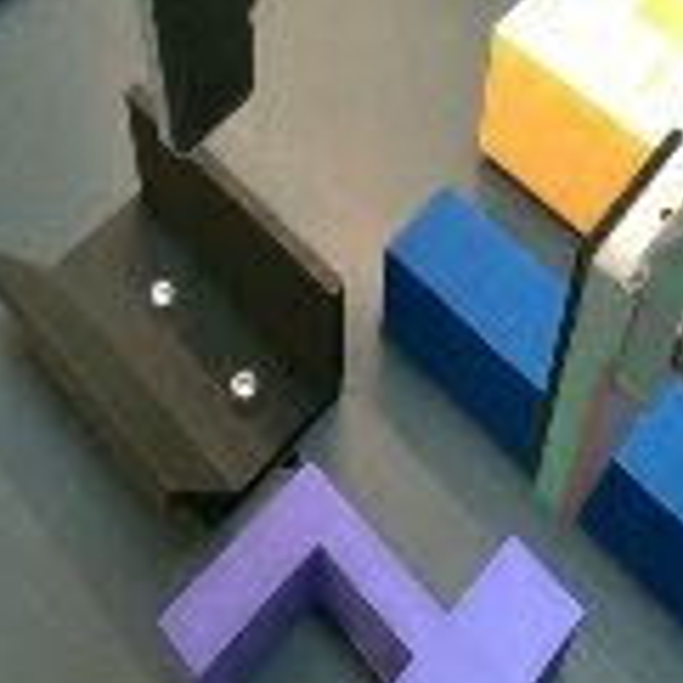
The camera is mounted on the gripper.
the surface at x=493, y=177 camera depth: 41.7 cm
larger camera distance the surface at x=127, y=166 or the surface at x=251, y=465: the surface at x=127, y=166
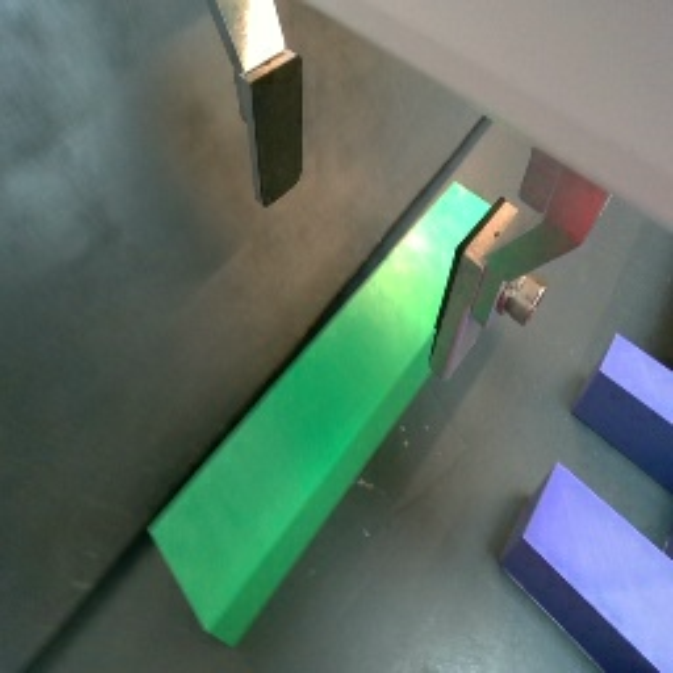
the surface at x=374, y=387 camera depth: 17.5 cm
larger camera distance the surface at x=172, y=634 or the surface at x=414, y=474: the surface at x=414, y=474
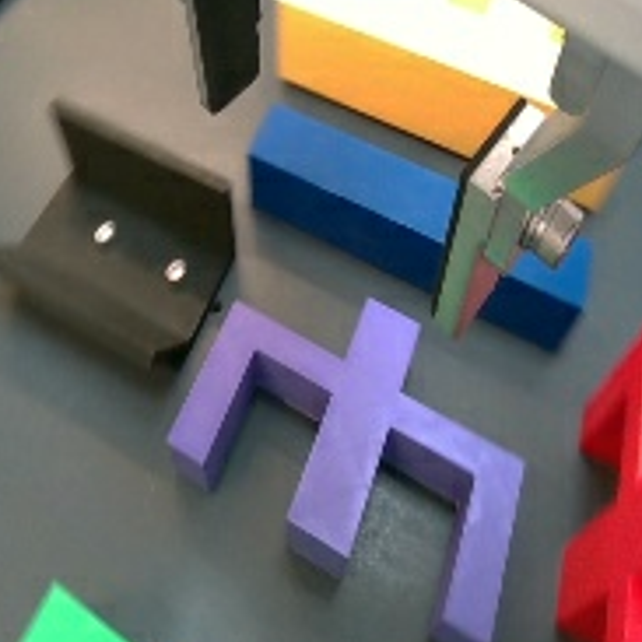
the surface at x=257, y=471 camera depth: 28.5 cm
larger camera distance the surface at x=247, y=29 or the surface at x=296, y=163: the surface at x=296, y=163
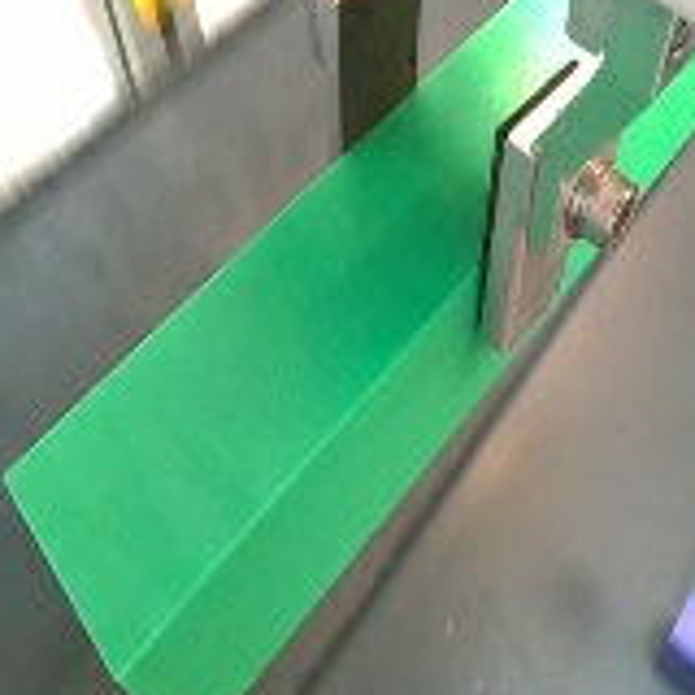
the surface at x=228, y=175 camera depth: 32.3 cm
